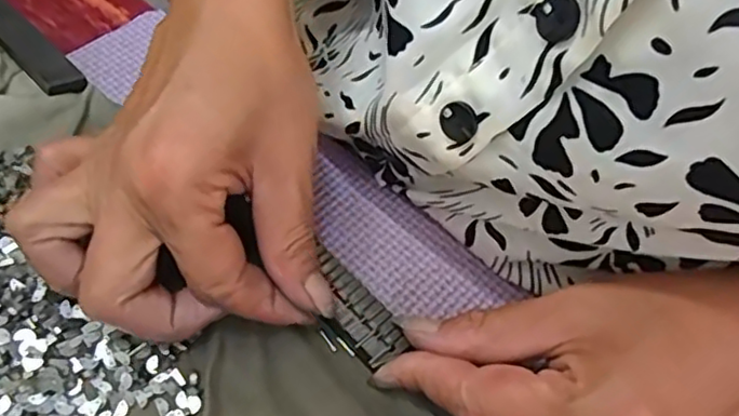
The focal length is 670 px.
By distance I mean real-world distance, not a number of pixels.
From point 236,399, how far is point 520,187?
116mm

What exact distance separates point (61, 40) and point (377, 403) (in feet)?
0.738

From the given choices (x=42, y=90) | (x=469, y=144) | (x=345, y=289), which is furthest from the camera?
(x=42, y=90)

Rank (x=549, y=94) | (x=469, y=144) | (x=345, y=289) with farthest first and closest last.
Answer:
(x=345, y=289) → (x=469, y=144) → (x=549, y=94)

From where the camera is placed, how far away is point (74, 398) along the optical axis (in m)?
0.211

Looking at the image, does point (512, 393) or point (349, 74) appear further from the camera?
point (349, 74)

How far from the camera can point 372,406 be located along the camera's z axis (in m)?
0.231

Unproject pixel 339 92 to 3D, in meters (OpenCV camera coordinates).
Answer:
(-0.012, -0.046, 0.268)

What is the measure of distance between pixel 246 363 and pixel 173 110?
91mm

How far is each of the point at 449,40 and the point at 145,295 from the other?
0.408 feet

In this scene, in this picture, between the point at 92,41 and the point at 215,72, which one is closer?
the point at 215,72

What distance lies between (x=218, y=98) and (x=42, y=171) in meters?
0.074

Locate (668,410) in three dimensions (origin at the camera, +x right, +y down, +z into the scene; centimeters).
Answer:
(8.0, 5.5, 18.7)

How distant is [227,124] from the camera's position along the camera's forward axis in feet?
0.652

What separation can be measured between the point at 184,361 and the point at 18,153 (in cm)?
11.2

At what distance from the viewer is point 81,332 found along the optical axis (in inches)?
8.76

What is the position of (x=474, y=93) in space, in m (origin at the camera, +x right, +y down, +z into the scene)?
(0.030, -0.034, 0.204)

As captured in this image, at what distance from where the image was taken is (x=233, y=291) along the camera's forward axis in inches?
8.38

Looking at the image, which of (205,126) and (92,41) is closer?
(205,126)

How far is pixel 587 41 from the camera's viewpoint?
17.5cm

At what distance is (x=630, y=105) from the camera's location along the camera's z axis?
17.6 centimetres

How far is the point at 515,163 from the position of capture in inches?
8.03

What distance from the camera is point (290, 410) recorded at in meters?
0.224
